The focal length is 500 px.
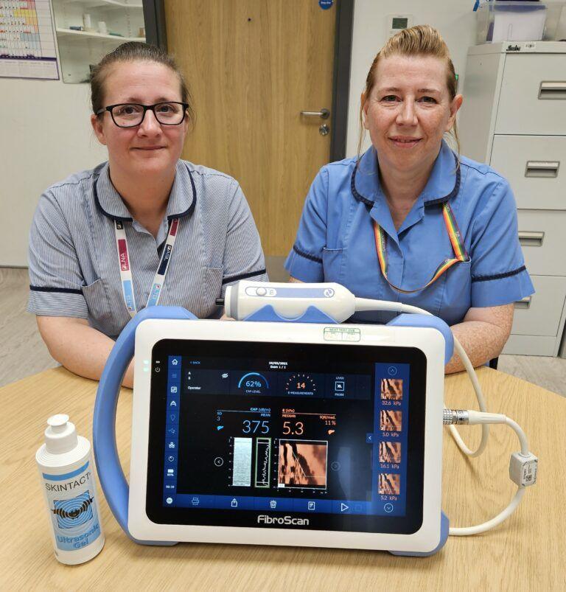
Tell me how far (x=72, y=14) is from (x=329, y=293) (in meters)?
3.30

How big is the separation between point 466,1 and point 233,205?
7.61ft

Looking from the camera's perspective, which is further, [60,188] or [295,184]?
[295,184]

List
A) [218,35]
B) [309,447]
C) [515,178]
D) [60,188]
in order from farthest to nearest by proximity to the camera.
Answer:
[218,35] → [515,178] → [60,188] → [309,447]

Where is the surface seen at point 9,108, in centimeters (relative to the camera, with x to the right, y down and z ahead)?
(-179, -123, 328)

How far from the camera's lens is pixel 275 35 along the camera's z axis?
10.2 feet

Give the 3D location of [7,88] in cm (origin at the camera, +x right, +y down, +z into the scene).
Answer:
(-178, -134, 324)

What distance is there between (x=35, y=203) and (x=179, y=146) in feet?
8.79

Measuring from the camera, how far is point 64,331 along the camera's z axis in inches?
42.7

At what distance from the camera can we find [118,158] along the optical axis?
122 centimetres

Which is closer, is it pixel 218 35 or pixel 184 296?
pixel 184 296

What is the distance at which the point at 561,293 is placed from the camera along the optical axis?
263cm

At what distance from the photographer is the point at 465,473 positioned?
2.54ft

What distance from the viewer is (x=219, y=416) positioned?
0.61 meters

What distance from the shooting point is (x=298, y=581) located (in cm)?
59

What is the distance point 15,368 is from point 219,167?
180 cm

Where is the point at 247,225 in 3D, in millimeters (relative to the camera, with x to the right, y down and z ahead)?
(-99, -193, 1385)

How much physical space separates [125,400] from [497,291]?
2.96 feet

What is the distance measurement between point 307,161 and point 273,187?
0.29m

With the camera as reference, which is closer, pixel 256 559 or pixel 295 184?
pixel 256 559

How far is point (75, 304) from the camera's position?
1.17 m

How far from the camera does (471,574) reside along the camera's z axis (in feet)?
1.97

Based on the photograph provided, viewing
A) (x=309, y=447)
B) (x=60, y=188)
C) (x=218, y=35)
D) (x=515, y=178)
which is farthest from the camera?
(x=218, y=35)
